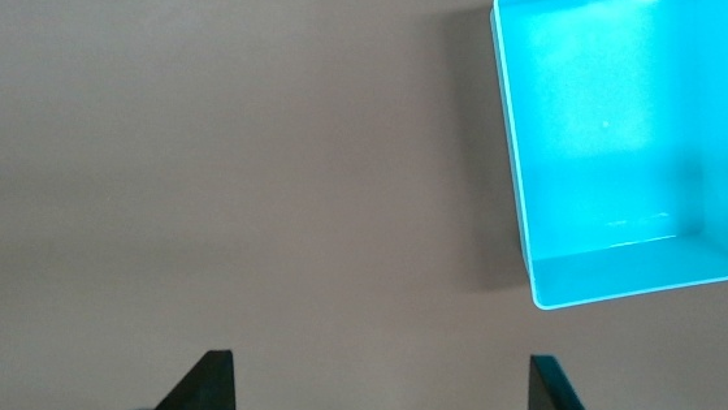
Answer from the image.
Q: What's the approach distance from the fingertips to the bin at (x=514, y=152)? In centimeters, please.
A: 37.1
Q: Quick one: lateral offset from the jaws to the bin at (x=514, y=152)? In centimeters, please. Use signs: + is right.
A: 11.4
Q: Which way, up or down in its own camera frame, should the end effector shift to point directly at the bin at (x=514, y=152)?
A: up
